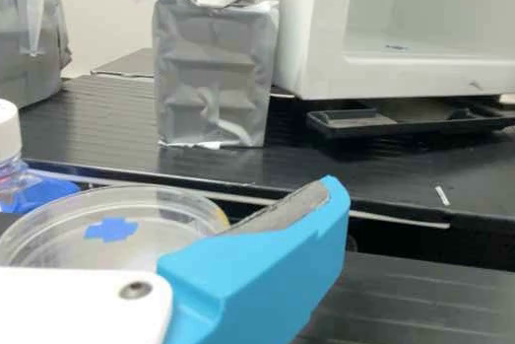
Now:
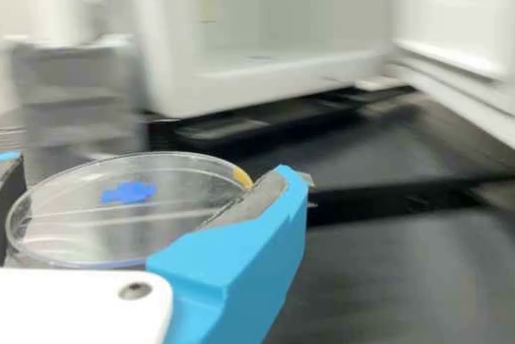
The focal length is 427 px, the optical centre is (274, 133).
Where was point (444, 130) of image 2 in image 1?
out of view
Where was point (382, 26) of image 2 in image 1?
out of view
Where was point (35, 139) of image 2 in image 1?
[164, 94]
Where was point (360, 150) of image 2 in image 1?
[510, 177]
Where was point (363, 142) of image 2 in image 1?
[511, 168]
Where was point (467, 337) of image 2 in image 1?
out of view
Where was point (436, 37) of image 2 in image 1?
out of view
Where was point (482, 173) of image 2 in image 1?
out of view
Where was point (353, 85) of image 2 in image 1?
[496, 96]
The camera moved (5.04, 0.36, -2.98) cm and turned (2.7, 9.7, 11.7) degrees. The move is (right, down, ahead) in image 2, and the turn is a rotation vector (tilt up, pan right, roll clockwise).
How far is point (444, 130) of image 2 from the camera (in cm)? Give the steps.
In image 1: out of view, so can't triangulate
Depth by eye ≈ 43.1 cm
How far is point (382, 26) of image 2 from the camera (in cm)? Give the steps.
In image 1: out of view, so can't triangulate
Depth by eye ≈ 54.3 cm
